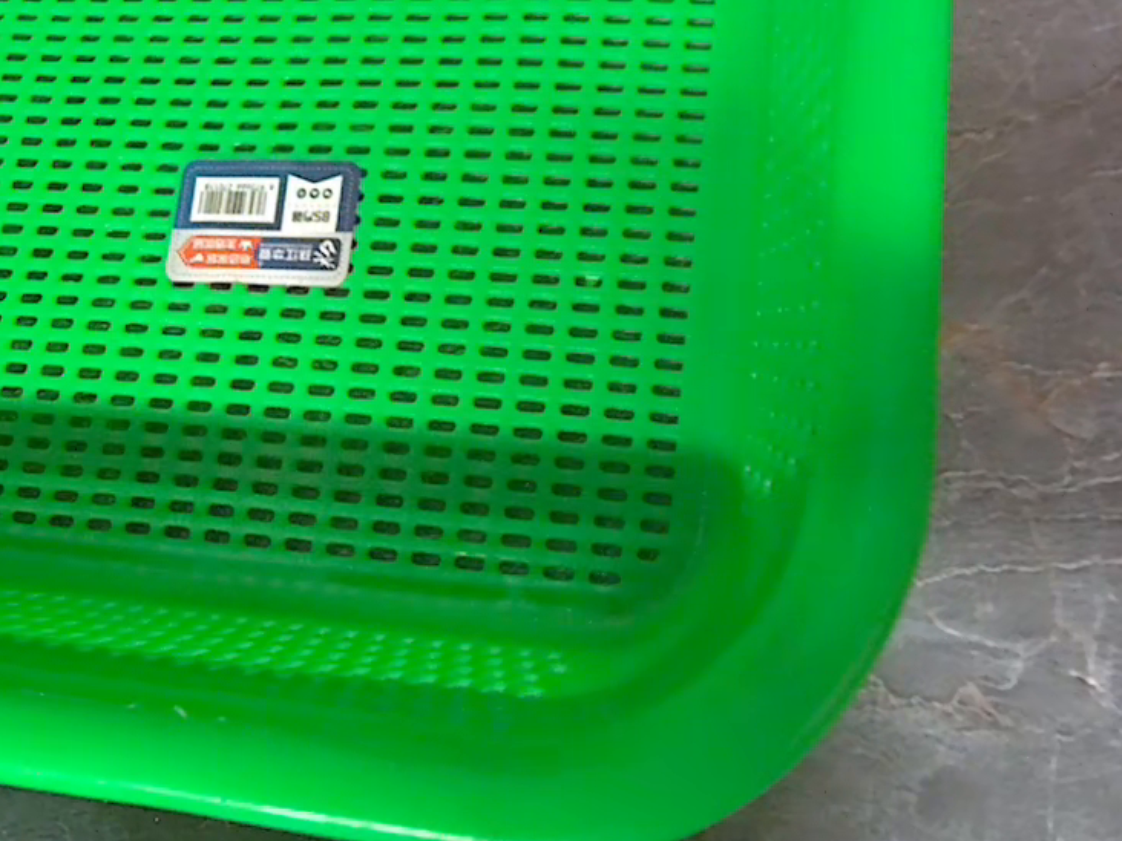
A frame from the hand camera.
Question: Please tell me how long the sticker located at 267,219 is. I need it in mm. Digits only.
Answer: 56

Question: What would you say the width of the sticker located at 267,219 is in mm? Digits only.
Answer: 34

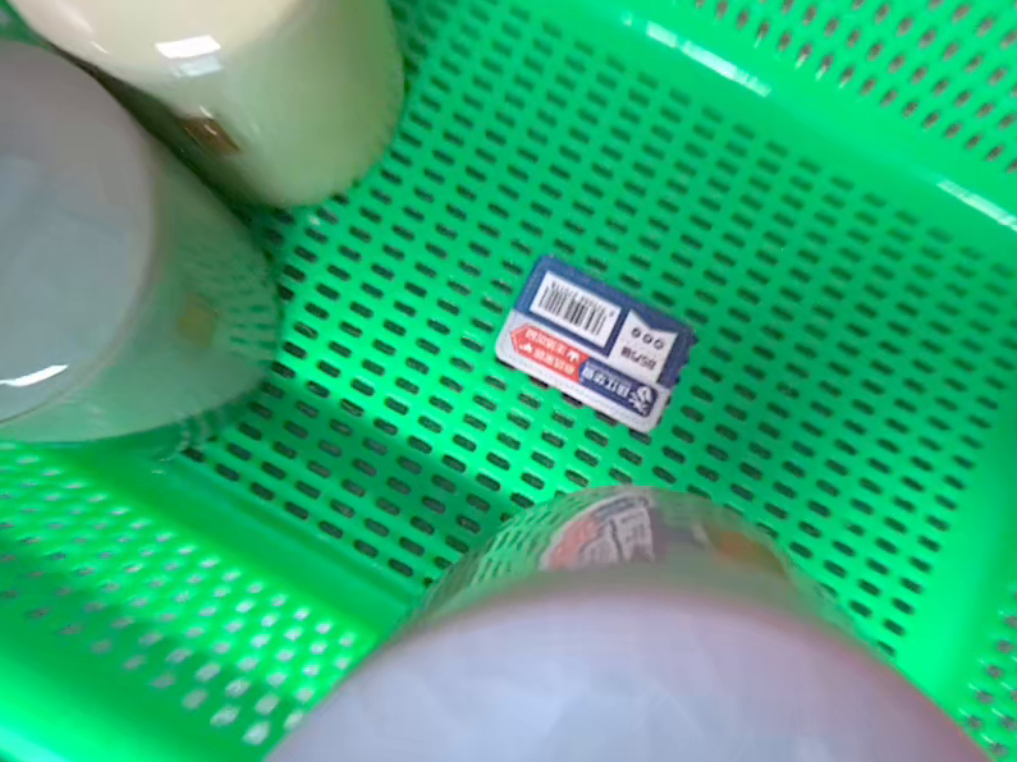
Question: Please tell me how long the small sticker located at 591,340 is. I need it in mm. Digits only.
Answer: 56

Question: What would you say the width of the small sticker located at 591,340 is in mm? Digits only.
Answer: 35

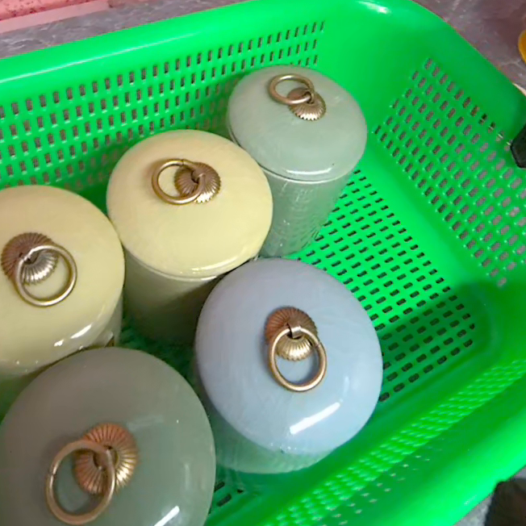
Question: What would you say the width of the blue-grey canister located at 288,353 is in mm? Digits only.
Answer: 80

